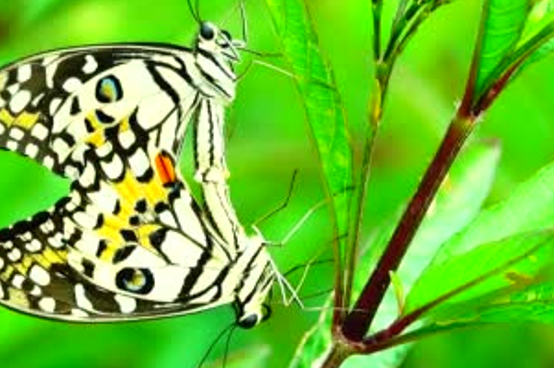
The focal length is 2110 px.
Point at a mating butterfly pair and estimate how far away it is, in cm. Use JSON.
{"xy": [118, 184], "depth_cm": 39.0}
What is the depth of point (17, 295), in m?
0.384
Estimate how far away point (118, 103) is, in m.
0.405
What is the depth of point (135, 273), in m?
0.392
